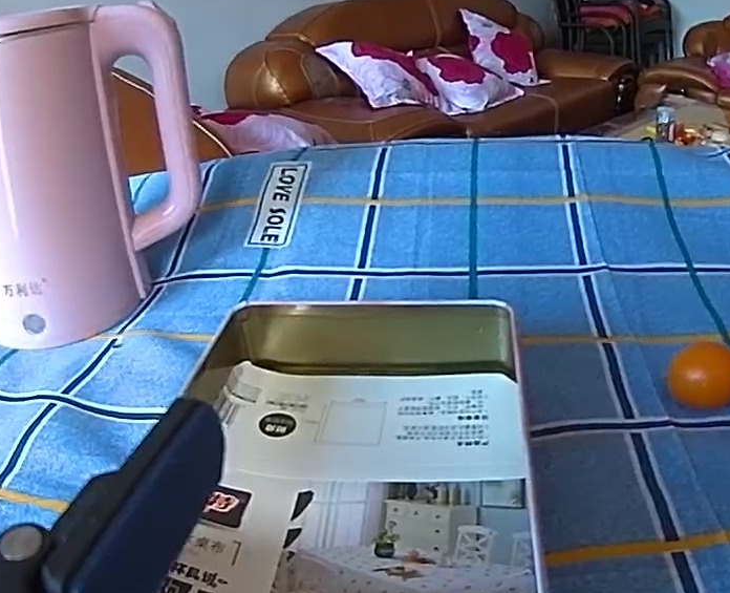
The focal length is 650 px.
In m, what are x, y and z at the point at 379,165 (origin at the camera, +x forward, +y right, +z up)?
(0.529, 0.011, 0.109)

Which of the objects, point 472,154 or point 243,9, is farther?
point 243,9

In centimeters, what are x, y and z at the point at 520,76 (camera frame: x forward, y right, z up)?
(295.7, 75.0, 108.3)

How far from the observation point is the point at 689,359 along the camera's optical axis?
29.3cm

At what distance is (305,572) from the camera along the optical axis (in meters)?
0.24

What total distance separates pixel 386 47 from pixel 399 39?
0.26 metres

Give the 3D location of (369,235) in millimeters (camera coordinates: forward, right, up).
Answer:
(477, 3, 45)

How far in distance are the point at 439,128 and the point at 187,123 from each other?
1.96m

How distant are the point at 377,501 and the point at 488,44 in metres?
3.07

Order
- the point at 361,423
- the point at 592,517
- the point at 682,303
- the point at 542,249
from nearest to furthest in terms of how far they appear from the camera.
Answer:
the point at 592,517 < the point at 361,423 < the point at 682,303 < the point at 542,249

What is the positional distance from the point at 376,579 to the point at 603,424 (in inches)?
5.40

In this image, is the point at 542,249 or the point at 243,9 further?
the point at 243,9

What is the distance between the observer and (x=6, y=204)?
0.37m

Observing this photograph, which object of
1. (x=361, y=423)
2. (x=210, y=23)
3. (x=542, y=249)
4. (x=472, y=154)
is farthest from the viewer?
(x=210, y=23)

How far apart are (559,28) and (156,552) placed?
441.0 cm

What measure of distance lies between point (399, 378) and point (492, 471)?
0.287 ft

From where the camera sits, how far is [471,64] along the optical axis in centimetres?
272.3

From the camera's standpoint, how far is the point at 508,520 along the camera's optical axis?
9.90 inches

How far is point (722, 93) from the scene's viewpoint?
9.104 ft

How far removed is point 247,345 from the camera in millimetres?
357

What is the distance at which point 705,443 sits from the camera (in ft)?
0.89

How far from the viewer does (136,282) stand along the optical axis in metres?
0.45
